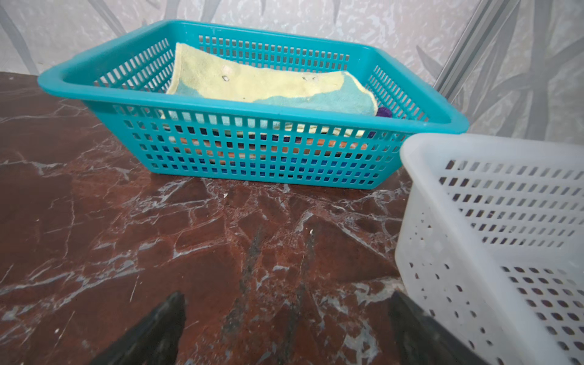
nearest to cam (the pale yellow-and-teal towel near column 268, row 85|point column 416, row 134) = Point column 416, row 134
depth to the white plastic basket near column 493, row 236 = 7.6 inches
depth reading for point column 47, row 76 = 6.0 inches
